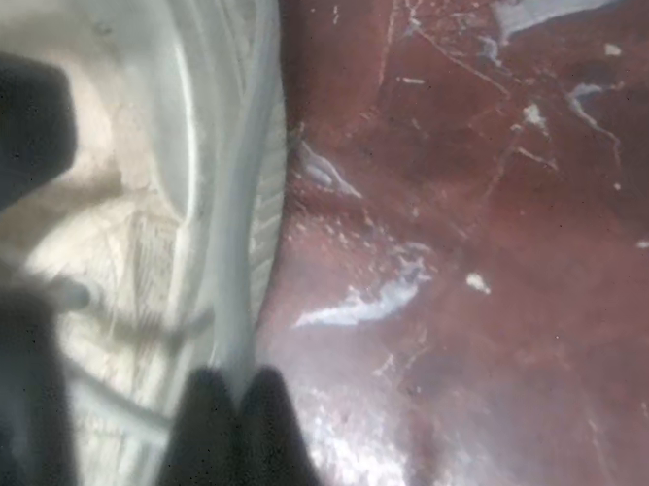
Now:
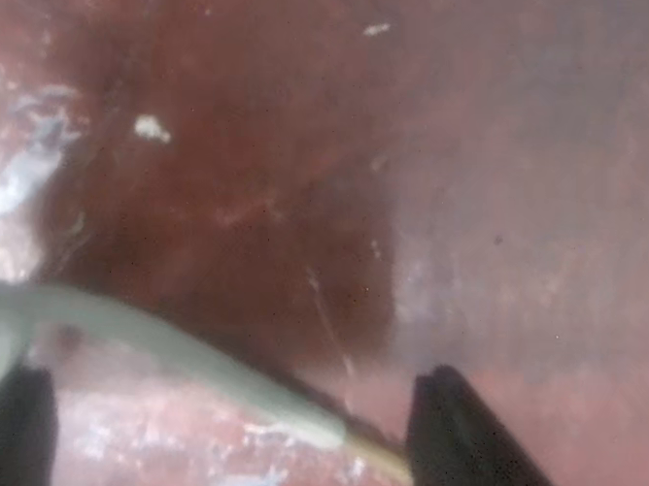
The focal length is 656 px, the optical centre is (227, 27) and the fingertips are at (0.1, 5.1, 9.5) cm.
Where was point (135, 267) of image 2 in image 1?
[459, 379]
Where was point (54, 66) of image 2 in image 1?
[418, 230]
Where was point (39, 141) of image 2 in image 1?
[403, 276]
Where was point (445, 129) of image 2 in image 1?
out of view
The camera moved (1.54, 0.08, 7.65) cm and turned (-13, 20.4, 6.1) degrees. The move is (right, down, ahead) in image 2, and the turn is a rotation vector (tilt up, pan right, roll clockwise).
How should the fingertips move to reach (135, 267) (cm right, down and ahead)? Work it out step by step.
Match in image 1: (459, 379)
Lens distortion: small
With the camera's turn undone = (459, 379) rotated by (13, -20.4, -6.1) degrees = (231, 179)
Shift in x = 231 - 135 = 96 px
Pixels from centre = 231 - 227 = 4 px
Depth = (focal length * move right - pixels from centre * move ahead) / shift = (656 * 1.54 - 4 * 7.65) / 96 = (1010.24 - 30.6) / 96 = 979.64 / 96 = 10.2 cm
Right of the camera ≈ -1.4 cm
Down from the camera ≈ 3.5 cm
From the fingertips = (right, down, depth) - fingertips = (-1.4, 3.5, 10.2) - (0.1, 5.1, 9.5) = (-1.5, -1.6, 0.7) cm
Between the fingers? maybe
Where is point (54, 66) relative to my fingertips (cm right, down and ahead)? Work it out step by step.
Match in image 1: (418, 230)
Lens distortion: small
With the camera's turn undone = (418, 230) rotated by (13, -20.4, -6.1) degrees = (187, 62)
Shift in x = 187 - 54 = 133 px
Pixels from centre = 187 - 227 = -40 px
Depth = (focal length * move right - pixels from centre * move ahead) / shift = (656 * 1.54 - (-40) * 7.65) / 133 = (1010.24 - (-306)) / 133 = 1316.24 / 133 = 9.9 cm
Right of the camera = (x - centre x) * depth / focal length = (54 - 227) * 9.9 / 656 = -2.6 cm
Down from the camera = (y - centre y) * depth / focal length = (66 - 27) * 9.9 / 656 = 0.6 cm
From the fingertips = (right, down, depth) - fingertips = (-2.6, 0.6, 9.9) - (0.1, 5.1, 9.5) = (-2.7, -4.5, 0.4) cm
Between the fingers? no
